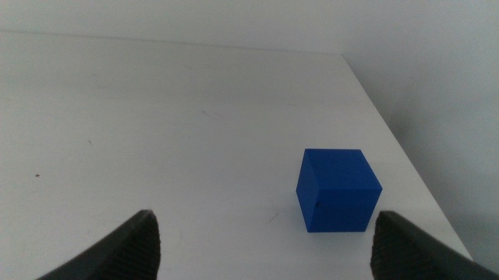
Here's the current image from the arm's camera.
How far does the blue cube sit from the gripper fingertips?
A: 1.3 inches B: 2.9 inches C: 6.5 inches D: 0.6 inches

C

